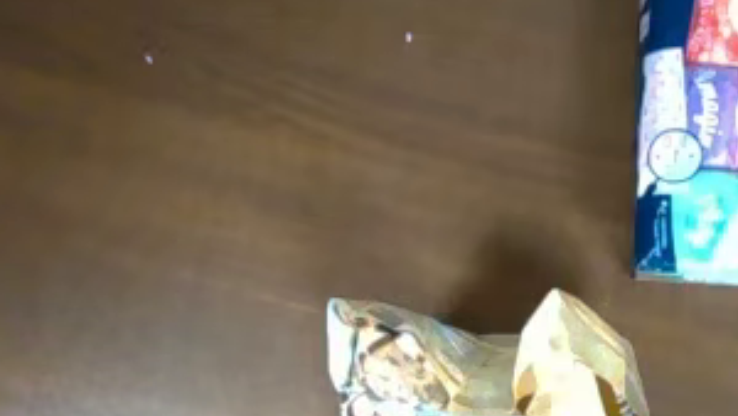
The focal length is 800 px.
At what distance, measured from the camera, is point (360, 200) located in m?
0.480

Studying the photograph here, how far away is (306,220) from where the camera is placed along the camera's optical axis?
487mm

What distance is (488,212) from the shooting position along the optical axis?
1.506 feet

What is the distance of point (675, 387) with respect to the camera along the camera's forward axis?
0.412m

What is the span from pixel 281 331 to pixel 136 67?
19.3 centimetres

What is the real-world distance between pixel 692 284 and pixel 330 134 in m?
0.229

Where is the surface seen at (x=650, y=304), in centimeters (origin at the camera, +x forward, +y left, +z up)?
(42.5, -15.6, -5.3)

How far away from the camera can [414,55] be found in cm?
48.9

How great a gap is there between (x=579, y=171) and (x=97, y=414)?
0.320 metres

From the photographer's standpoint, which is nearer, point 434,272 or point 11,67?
point 434,272

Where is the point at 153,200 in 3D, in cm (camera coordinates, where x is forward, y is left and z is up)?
(51.5, 12.8, 0.4)

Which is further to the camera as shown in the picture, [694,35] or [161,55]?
[161,55]

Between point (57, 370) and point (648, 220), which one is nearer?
point (648, 220)

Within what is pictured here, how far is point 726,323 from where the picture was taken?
41.2 cm

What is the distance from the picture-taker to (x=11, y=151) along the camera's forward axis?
21.54 inches

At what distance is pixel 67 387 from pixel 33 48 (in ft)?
0.718

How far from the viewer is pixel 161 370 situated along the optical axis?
0.493 meters

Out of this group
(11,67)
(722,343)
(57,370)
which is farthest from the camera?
(11,67)

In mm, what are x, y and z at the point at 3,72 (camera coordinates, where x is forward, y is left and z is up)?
(560, 230, 85)

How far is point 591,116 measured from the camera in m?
0.454

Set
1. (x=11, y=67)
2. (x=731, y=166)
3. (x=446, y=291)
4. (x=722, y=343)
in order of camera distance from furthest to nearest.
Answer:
(x=11, y=67)
(x=446, y=291)
(x=722, y=343)
(x=731, y=166)

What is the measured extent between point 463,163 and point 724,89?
0.153 m

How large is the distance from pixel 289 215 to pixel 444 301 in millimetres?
107
